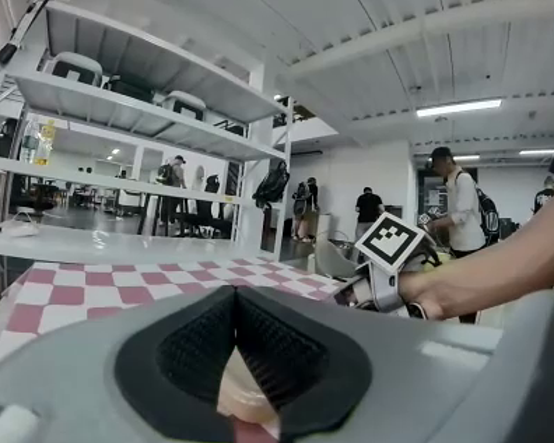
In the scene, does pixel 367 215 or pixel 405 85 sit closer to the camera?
pixel 405 85

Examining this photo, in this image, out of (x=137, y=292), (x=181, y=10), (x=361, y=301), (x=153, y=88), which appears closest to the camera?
(x=361, y=301)

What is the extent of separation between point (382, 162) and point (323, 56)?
3358 mm

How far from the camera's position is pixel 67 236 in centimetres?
88.4

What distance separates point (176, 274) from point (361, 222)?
14.942ft

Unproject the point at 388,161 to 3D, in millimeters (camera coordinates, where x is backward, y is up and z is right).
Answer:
(-4755, 1332, 2685)

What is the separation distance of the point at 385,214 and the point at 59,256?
1166 mm

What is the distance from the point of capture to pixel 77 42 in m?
0.633

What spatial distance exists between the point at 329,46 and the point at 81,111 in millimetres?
2704

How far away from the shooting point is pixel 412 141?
481.7 centimetres

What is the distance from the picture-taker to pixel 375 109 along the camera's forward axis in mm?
3538

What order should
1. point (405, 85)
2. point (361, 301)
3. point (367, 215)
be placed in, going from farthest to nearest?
point (367, 215) → point (405, 85) → point (361, 301)

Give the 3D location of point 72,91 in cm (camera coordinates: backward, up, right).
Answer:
(-57.5, 59.3, -95.7)

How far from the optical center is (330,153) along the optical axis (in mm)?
5425

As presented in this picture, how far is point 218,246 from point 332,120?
321.4cm

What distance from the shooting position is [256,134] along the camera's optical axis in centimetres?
217.7

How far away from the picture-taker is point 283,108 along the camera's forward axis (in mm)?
1757

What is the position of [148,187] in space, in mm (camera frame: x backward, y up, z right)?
(-976, 164, -678)

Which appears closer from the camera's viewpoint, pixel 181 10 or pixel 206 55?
pixel 181 10

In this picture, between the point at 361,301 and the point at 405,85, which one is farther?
the point at 405,85

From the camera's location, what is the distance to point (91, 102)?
74.0 cm

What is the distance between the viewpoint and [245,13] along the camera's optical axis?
1.535 m

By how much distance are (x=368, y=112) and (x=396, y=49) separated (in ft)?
5.790
